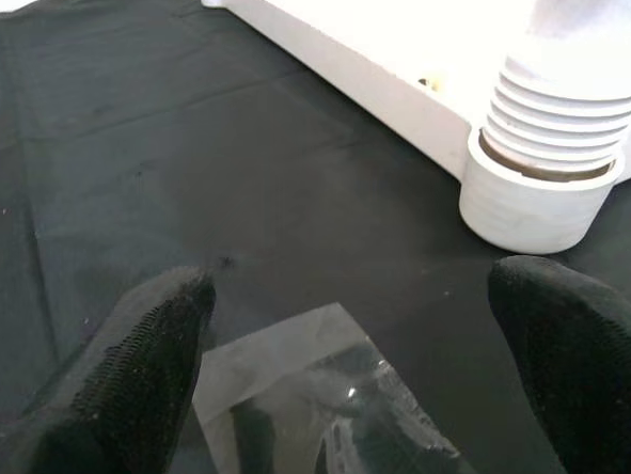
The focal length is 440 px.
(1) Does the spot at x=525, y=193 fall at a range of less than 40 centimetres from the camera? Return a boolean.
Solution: True
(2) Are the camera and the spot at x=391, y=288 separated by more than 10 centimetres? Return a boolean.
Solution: True
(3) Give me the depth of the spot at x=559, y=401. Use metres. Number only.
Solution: 0.077
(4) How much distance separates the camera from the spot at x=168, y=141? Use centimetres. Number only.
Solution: 30.7
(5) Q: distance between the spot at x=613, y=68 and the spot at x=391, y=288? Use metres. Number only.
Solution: 0.118
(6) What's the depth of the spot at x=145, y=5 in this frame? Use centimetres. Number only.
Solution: 54.9
